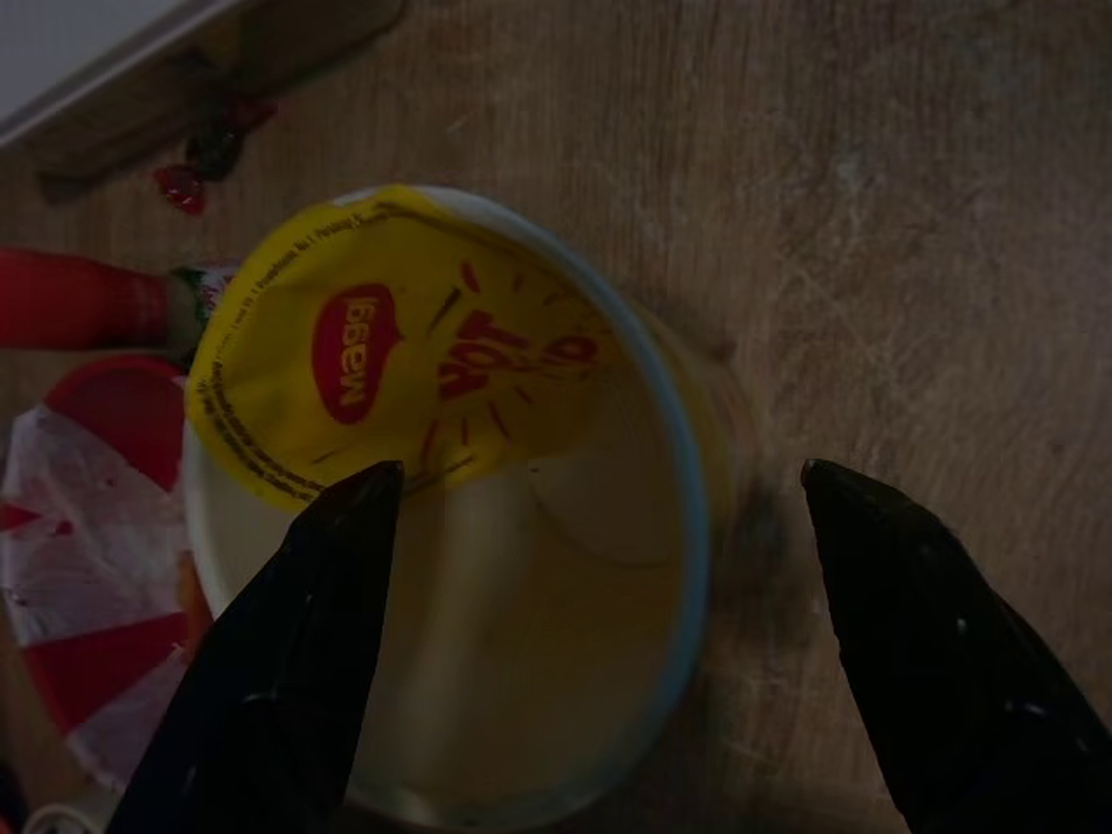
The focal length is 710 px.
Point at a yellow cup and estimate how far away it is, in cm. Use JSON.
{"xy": [471, 504], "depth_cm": 18.8}
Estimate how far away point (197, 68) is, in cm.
22.3
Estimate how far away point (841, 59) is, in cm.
17.0
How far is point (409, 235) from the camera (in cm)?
11.1
